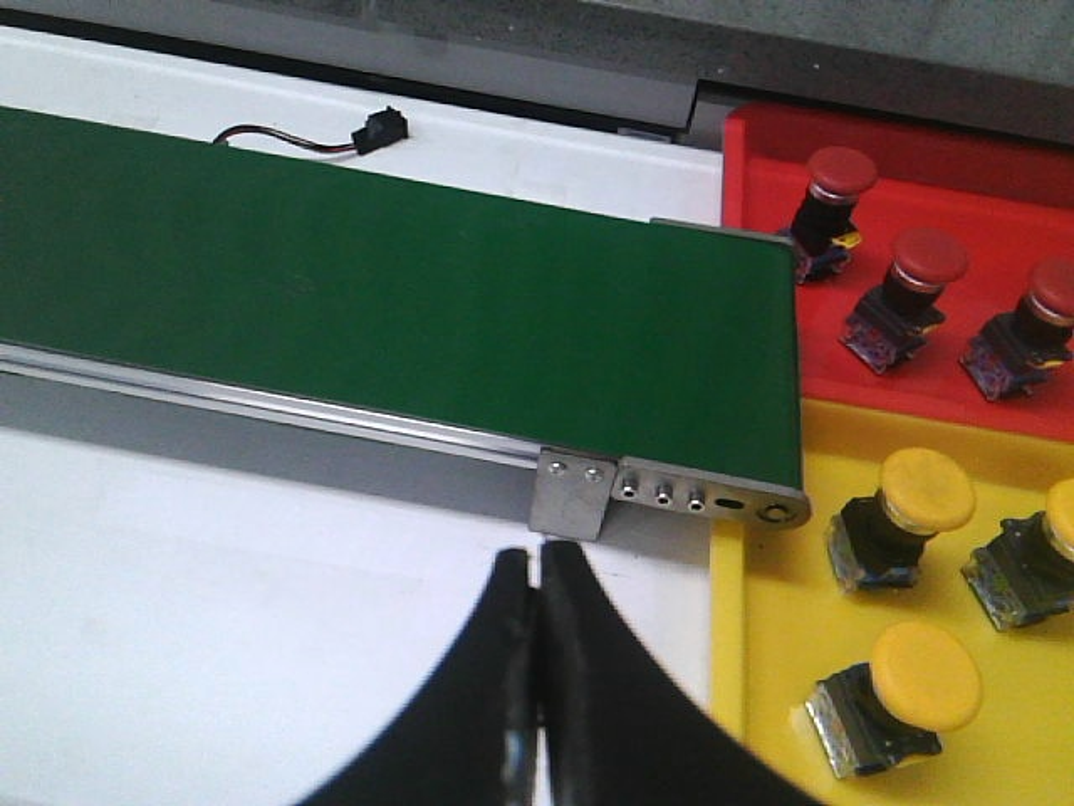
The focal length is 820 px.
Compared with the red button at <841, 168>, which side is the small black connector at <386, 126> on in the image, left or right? left
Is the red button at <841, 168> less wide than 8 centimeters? yes
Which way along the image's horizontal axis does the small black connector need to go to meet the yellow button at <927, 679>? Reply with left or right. right
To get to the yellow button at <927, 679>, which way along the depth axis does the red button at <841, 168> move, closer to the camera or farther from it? closer
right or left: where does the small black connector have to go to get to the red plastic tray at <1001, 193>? right
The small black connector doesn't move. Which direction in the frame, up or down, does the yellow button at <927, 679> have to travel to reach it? up
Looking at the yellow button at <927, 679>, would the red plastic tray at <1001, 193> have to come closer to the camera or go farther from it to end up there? closer
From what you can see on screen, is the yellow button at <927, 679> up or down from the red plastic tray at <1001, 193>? down
